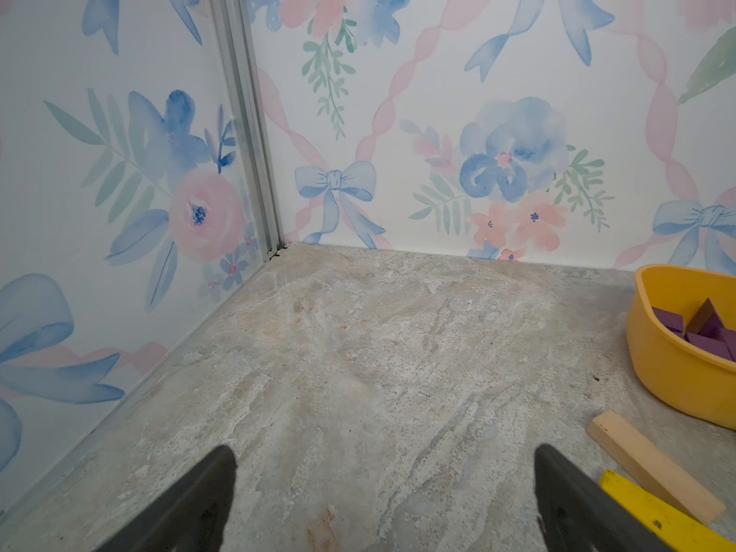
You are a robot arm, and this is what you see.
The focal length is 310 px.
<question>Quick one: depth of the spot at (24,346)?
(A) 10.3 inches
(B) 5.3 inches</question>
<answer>(A)</answer>
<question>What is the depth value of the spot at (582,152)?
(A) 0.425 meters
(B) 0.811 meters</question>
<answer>(A)</answer>
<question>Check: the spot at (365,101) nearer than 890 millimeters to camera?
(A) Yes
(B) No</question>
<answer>(A)</answer>
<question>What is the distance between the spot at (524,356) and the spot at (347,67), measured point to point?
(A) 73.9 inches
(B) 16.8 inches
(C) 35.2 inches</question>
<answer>(B)</answer>
